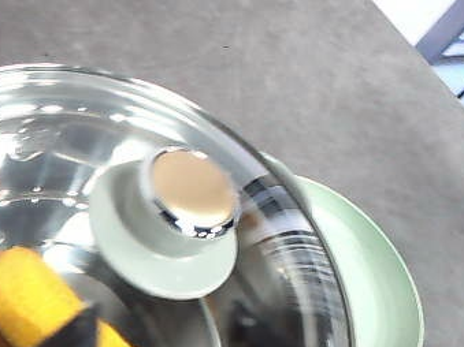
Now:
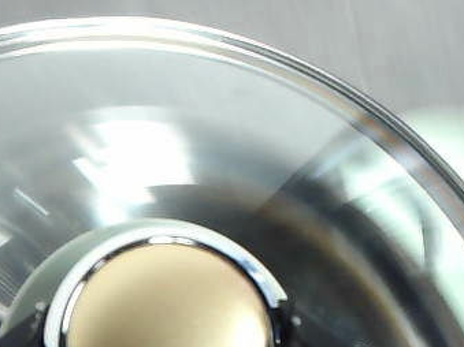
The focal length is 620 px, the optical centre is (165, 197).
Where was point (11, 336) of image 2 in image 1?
on the gripper
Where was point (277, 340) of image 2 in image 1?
on the gripper
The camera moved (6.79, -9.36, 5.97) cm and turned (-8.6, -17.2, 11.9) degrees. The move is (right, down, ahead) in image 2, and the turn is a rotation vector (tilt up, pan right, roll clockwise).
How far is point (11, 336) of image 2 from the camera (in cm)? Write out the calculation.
Same point in image 1: it moves with the camera, so can't triangulate
Depth ≈ 11.2 cm
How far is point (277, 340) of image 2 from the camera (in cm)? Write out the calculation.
Same point in image 1: it moves with the camera, so can't triangulate
Depth ≈ 11.5 cm
